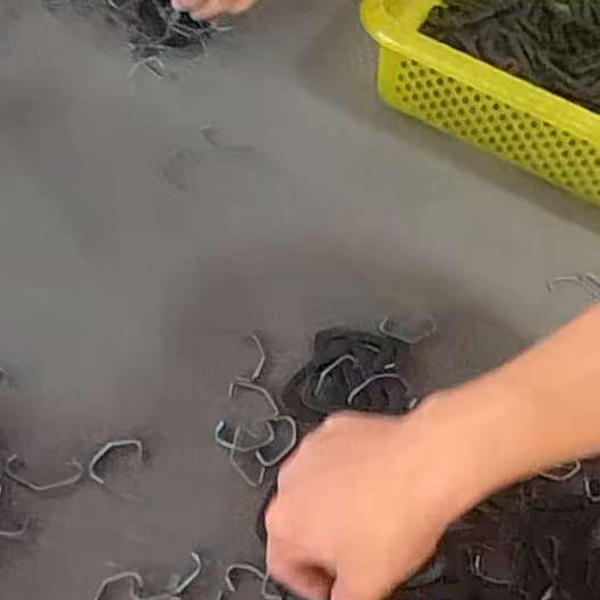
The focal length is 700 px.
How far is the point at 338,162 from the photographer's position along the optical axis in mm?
532

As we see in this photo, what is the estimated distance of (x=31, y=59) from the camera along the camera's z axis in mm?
552

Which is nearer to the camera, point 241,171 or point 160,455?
point 160,455

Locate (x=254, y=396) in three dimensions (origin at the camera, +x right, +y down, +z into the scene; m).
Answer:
(-0.028, 0.061, 0.439)

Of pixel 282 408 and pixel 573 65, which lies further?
pixel 573 65

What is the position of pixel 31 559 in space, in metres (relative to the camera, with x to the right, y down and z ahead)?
(-0.145, 0.140, 0.380)

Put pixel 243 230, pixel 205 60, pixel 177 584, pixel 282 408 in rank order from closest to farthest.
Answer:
pixel 177 584
pixel 282 408
pixel 243 230
pixel 205 60

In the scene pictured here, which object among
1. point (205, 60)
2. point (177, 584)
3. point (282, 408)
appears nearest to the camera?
point (177, 584)

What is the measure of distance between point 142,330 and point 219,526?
5.40 inches

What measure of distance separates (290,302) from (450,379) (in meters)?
0.117

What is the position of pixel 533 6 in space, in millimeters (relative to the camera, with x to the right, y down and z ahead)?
(207, -260, 612)

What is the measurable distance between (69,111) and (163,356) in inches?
8.57

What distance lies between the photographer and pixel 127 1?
0.585 metres

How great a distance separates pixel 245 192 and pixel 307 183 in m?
0.047

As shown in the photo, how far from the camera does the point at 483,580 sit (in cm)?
39.5

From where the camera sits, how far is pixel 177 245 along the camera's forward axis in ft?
1.598

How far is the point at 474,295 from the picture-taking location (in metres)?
0.489

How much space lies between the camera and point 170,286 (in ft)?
1.550

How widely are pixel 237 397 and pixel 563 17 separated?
44.0 cm

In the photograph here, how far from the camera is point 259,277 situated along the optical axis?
0.481 metres

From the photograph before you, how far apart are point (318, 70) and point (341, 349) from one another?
9.87 inches

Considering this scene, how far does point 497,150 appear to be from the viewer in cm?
53.8
